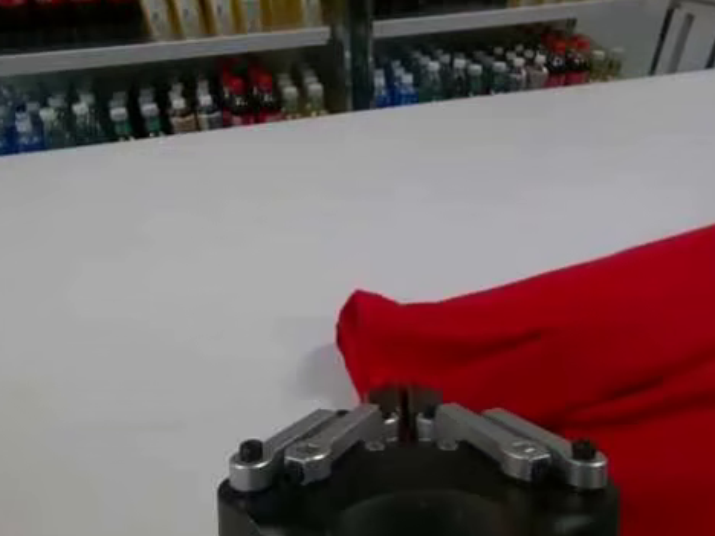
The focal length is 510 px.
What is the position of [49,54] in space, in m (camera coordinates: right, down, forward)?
(-0.678, -0.471, 1.124)

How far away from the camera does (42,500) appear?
0.245m

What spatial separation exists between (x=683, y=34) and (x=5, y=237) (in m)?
1.664

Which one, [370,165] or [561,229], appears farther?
[370,165]

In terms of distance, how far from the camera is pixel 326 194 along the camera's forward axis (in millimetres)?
465

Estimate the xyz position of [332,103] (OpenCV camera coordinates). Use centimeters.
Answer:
(-7.0, -46.2, 142.1)

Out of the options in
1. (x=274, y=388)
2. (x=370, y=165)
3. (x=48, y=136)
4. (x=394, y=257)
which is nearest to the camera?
(x=274, y=388)

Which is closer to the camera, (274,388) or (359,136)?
(274,388)

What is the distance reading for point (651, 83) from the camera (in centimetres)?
69.7

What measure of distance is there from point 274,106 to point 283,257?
1.058 m

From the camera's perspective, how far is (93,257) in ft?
1.303

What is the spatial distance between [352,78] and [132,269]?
1.031m

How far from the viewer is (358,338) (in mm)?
289

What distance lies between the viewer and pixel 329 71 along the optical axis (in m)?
1.381

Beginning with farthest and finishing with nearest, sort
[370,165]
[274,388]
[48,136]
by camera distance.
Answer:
[48,136] > [370,165] > [274,388]

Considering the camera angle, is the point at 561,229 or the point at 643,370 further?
the point at 561,229

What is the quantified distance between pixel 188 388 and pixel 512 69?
4.990 ft

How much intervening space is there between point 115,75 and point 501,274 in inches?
55.83

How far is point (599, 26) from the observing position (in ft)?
5.554

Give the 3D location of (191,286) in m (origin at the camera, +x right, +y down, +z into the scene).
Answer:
(-0.120, 0.013, 0.368)

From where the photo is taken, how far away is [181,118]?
1.291 meters

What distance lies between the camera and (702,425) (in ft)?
0.841

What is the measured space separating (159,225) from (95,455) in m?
0.216
